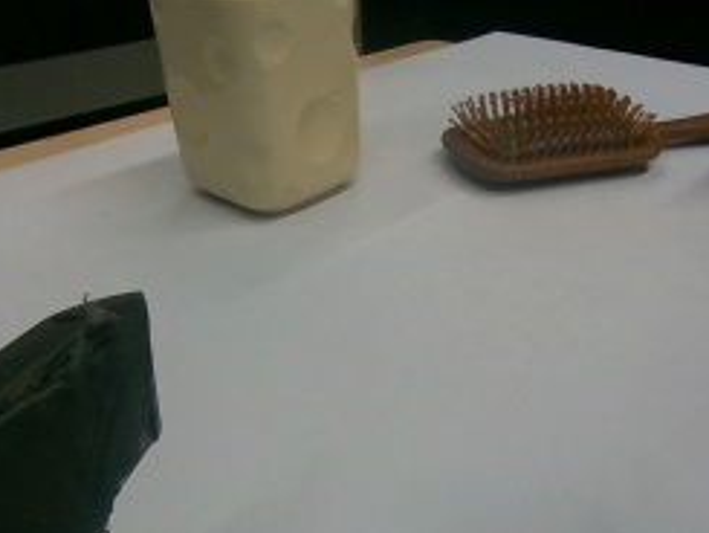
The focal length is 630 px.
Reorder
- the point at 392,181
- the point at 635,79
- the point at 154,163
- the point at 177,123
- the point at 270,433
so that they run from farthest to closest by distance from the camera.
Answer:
the point at 635,79 → the point at 154,163 → the point at 392,181 → the point at 177,123 → the point at 270,433

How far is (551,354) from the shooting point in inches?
9.33

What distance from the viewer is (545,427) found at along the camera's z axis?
20.5 cm

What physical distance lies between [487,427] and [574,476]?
0.106 ft

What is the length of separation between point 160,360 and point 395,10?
4.906ft

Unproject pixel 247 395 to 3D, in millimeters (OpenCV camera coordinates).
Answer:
(-38, 46, 226)

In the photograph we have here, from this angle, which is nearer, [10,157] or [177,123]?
[177,123]

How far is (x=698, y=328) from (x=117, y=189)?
1.048 feet

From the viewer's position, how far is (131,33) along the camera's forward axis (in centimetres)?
178.2

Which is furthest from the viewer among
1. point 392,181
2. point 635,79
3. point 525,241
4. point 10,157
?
point 635,79

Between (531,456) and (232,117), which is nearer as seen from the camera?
(531,456)

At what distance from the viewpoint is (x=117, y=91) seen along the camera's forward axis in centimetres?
177.3

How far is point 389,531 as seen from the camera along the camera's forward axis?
6.90 inches

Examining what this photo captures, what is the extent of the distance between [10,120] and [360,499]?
174.3cm

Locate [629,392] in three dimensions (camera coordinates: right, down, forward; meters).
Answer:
(0.099, 0.045, 0.217)

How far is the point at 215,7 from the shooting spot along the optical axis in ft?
0.946

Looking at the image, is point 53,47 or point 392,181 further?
point 53,47

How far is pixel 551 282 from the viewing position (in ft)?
0.919

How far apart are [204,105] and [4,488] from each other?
11.16 inches

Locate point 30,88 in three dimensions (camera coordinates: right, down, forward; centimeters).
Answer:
(-79.8, -43.9, 164.0)

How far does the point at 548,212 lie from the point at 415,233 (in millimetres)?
76

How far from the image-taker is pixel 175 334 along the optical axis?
259 mm

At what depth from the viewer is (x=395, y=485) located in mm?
189
